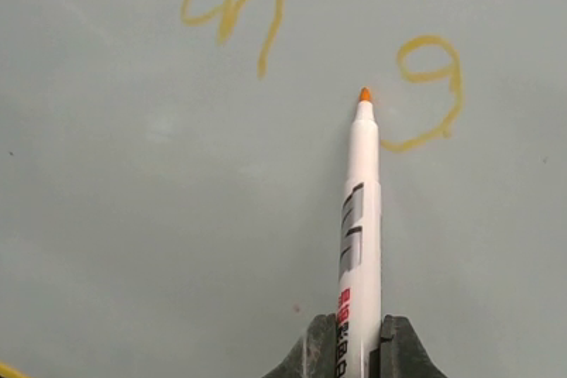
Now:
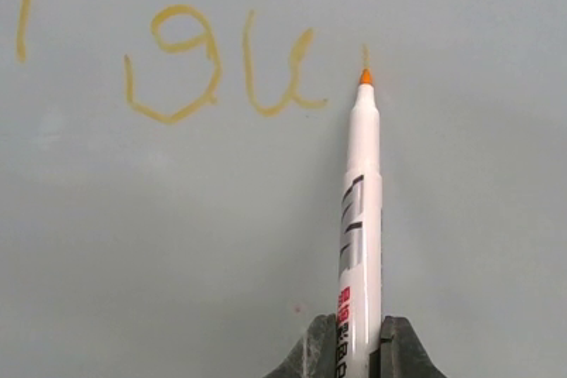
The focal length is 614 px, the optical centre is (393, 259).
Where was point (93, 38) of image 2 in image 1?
[336, 61]
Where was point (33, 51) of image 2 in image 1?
[273, 68]
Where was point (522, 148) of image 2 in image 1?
out of view
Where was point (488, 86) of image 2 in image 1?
out of view
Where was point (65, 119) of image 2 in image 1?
[291, 137]
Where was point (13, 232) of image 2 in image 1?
[216, 239]
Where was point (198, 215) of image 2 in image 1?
[405, 246]
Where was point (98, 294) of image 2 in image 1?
[285, 310]
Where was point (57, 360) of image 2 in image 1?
[230, 369]
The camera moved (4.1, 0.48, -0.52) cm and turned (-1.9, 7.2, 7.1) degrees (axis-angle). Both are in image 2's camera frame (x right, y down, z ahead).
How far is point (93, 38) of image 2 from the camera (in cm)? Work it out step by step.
Same point in image 1: (336, 61)
Lens distortion: small
Corrected for the turn = (336, 61) rotated by (1.9, -7.2, -7.1) degrees = (229, 47)
Disparity in x = 229 − 93 = 136 px
Pixels from centre = 229 − 393 = -164 px
Depth = (focal length × move right − pixels from centre × move ahead) / disparity = (614 × 4.1 − (-164) × (-0.52)) / 136 = (2517.4 − 85.28) / 136 = 2432.12 / 136 = 17.9 cm
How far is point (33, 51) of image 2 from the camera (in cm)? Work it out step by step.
Same point in image 1: (273, 68)
Lens distortion: small
Corrected for the turn = (273, 68) rotated by (1.9, -7.2, -7.1) degrees = (163, 60)
Disparity in x = 163 − 33 = 130 px
Pixels from centre = 163 − 393 = -230 px
Depth = (focal length × move right − pixels from centre × move ahead) / disparity = (614 × 4.1 − (-230) × (-0.52)) / 130 = (2517.4 − 119.6) / 130 = 2397.8 / 130 = 18.4 cm
